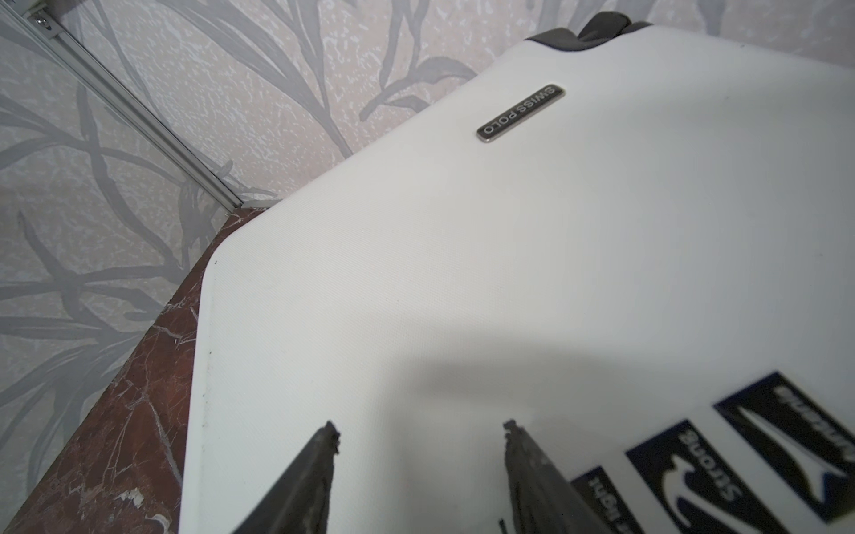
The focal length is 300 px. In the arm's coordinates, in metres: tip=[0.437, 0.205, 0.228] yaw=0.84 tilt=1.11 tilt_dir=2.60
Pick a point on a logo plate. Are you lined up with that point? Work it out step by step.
Logo plate: pixel (520, 114)
Spot straight below the gripper: (433, 448)
Gap right in the image ≈ 0.064 m
Gap up in the image ≈ 0.165 m
Image right, in the arm's axes = (cos(yaw), sin(yaw)) = (cos(0.84), sin(0.84)) = (0.667, 0.745)
Image up, in the arm's axes = (-sin(yaw), cos(yaw)) = (-0.745, 0.667)
Move = gap right * image right + gap up * image up = 0.064 * (0.667, 0.745) + 0.165 * (-0.745, 0.667) = (-0.080, 0.158) m
Goal = tip + move = (0.437, 0.205) + (-0.080, 0.158) = (0.357, 0.363) m
Distance to move = sqrt((-0.080)^2 + 0.158^2) = 0.177 m
Lined up (within 0.02 m)? 0.177 >= 0.02, so no
